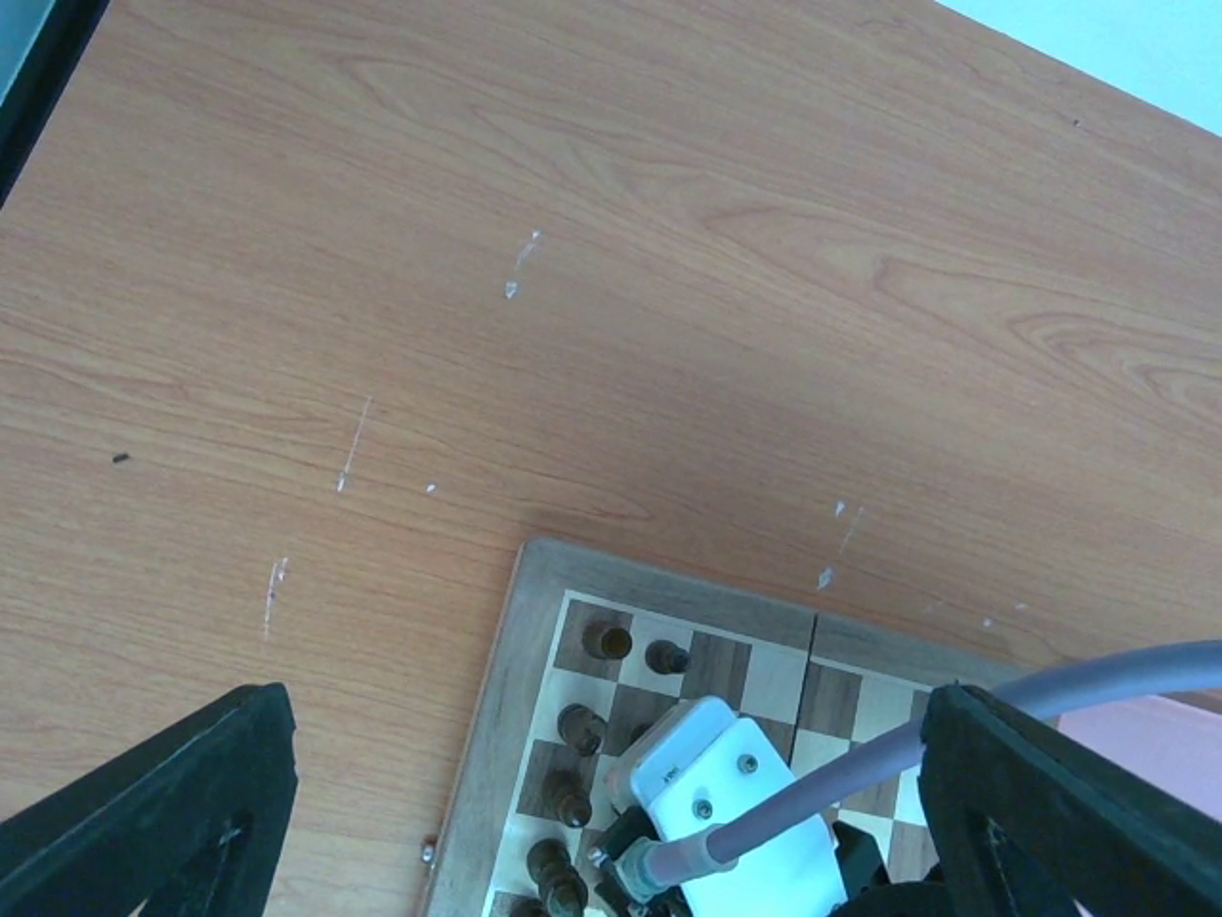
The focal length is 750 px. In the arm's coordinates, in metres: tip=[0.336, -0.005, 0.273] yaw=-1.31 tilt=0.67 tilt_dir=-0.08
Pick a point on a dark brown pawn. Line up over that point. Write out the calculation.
Dark brown pawn: at (566, 801)
Going straight down, the gripper lands at: (467, 644)
Error right in the picture ~ 0.036 m
Error up in the picture ~ -0.058 m
Picture right, in the arm's axes = (cos(yaw), sin(yaw)) = (cos(-1.31), sin(-1.31)) = (0.258, -0.966)
Picture up, in the arm's axes = (-sin(yaw), cos(yaw)) = (0.966, 0.258)
Move = error right * picture right + error up * picture up = 0.036 * (0.258, -0.966) + (-0.058) * (0.966, 0.258) = (-0.047, -0.050) m
Target = tip + move = (0.336, -0.005) + (-0.047, -0.050) = (0.289, -0.055) m
Distance to move = sqrt((-0.047)**2 + (-0.050)**2) = 0.069 m
Lined up before the move (within 0.02 m)? 0.069 >= 0.02, so no
